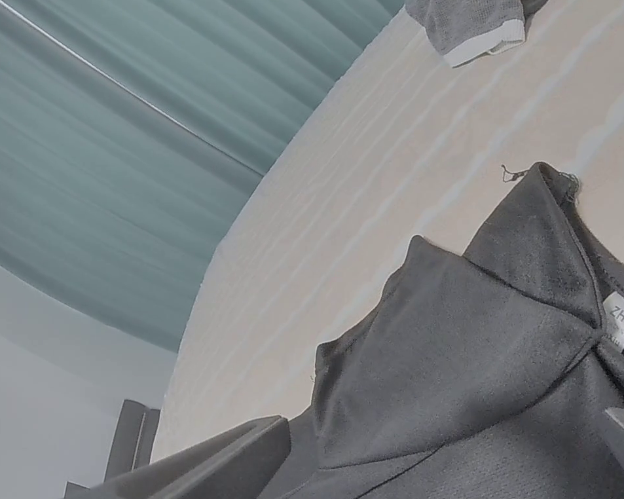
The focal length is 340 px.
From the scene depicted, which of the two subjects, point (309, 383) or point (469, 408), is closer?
point (469, 408)

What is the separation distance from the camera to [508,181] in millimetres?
191

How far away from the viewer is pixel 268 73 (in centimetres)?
151.9

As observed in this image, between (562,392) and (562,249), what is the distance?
0.204 ft

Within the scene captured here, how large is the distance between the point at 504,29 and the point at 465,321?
0.994 ft

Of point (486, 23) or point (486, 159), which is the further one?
point (486, 23)

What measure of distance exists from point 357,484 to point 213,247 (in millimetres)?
2014

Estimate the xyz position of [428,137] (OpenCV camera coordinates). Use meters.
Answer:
(0.112, -0.114, 0.319)

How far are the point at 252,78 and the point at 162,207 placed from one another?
87.6 centimetres

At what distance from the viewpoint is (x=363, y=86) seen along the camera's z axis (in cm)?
71.4

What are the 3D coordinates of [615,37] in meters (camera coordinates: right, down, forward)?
(0.200, -0.159, 0.150)

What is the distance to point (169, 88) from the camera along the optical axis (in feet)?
5.191

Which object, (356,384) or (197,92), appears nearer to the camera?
(356,384)

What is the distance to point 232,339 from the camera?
604 millimetres

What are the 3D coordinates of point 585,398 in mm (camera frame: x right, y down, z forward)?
(91, 54, 86)

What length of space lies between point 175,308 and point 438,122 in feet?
7.947

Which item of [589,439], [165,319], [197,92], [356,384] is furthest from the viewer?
[165,319]

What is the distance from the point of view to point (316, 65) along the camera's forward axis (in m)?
1.481

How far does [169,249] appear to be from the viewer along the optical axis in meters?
2.119

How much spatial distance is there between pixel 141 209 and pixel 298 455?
201.0 centimetres

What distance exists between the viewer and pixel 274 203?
864 mm

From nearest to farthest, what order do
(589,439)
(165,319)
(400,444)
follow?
1. (589,439)
2. (400,444)
3. (165,319)

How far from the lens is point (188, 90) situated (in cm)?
158.3
